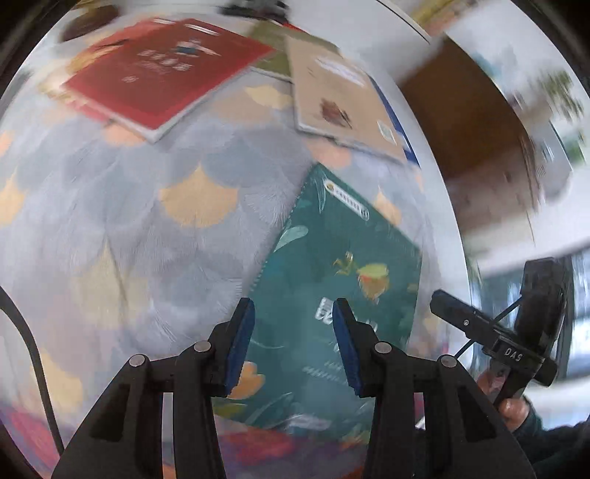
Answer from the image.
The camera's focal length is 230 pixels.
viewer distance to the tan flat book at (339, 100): 23.8 cm
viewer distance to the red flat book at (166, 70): 15.2 cm
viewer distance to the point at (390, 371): 6.2 cm
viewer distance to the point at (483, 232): 122.1 cm
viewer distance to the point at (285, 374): 14.5 cm
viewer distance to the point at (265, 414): 13.0 cm
